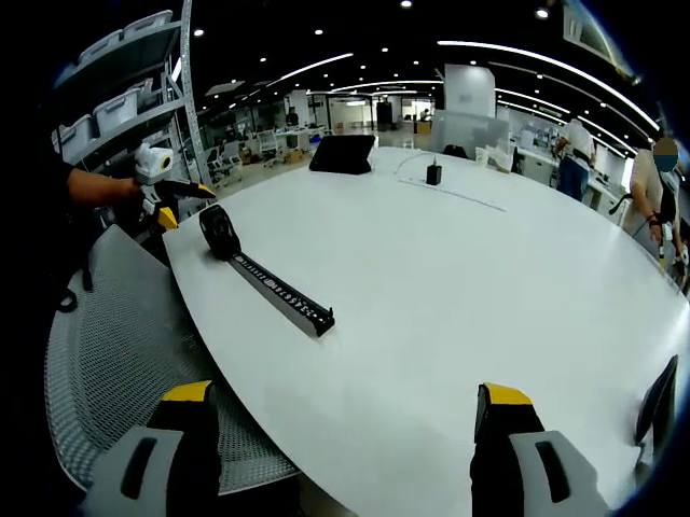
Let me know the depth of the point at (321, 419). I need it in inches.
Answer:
The depth is 6.0 in.
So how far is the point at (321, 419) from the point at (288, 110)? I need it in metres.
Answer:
5.884 m or so.
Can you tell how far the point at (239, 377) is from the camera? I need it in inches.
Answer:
It's 7.2 in away.
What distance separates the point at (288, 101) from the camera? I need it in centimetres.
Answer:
419.0 cm or so.
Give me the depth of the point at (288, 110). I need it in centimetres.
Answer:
The camera is 427.9 cm from the point at (288, 110).
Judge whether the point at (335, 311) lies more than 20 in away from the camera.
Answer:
no
